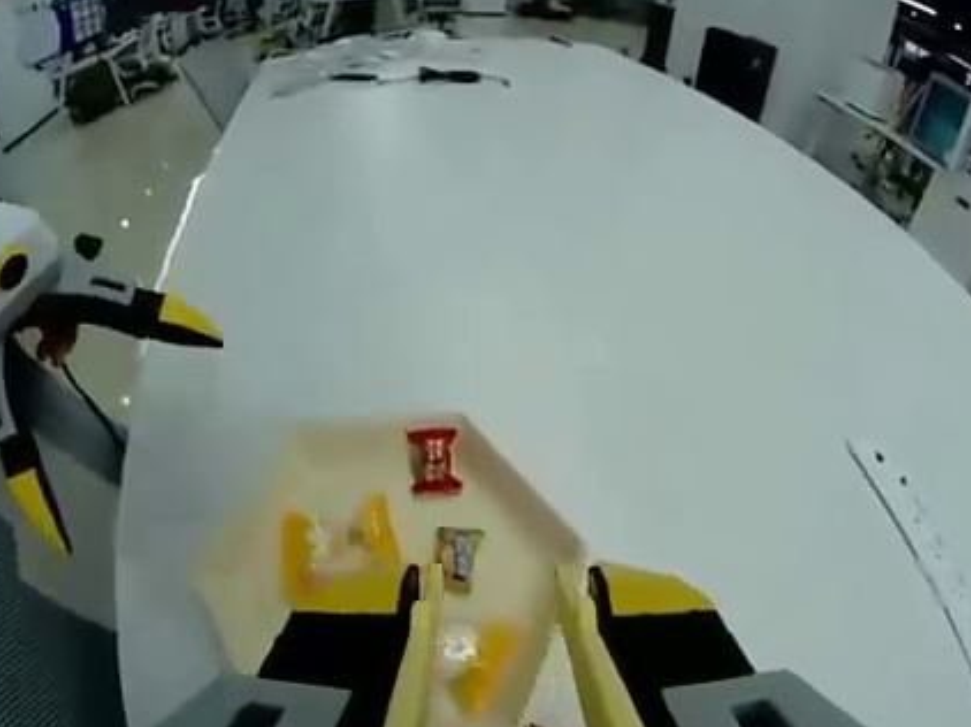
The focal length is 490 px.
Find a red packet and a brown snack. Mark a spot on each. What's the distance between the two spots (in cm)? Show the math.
Red packet: pixel (433, 463), depth: about 29.3 cm
Brown snack: pixel (459, 544), depth: about 26.4 cm
Difference across the image: about 4.5 cm
Depth difference = 29.3 - 26.4 = 2.9 cm
Straight-line distance = sqrt(difference across the image^2 + depth difference^2) = sqrt(4.5^2 + 2.9^2) = 5.4 cm
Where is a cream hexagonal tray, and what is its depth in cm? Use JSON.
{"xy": [330, 463], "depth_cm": 30.0}
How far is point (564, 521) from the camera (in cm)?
25.7
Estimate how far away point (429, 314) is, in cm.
42.1
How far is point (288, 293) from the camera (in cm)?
42.8
